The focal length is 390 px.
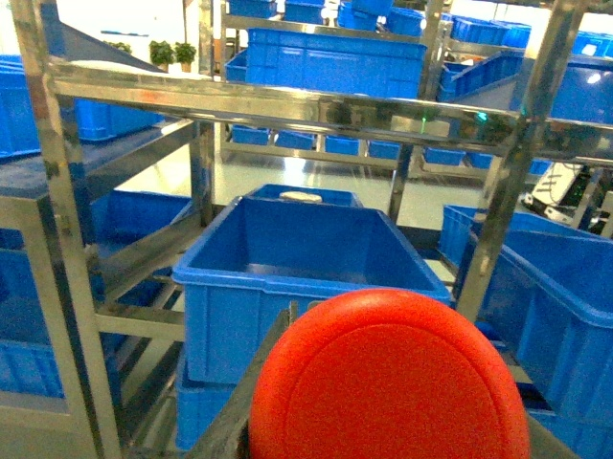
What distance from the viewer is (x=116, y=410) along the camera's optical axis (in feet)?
2.62

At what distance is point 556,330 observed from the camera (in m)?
0.56

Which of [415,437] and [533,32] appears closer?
[415,437]

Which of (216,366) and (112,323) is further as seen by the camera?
(112,323)

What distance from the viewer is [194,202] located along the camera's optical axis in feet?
4.44

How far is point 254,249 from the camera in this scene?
0.95 metres

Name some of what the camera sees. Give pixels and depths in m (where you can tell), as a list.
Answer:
- bare stainless-steel shelf (288, 104)
- round red button cap (388, 378): 0.060 m
- large deep blue plastic bin (306, 278)

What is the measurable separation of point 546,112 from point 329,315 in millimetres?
562

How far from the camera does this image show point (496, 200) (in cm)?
55.9

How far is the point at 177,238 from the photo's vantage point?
3.691 feet

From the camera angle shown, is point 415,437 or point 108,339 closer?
point 415,437

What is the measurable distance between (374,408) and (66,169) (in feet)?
2.16

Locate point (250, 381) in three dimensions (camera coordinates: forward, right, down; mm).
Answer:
(63, -10, 23)

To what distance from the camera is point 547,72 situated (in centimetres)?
47.8

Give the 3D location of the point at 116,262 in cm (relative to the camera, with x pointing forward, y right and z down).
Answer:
(80.2, -41.1, 5.0)

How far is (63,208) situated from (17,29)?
9.79 inches

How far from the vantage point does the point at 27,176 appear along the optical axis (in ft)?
2.28
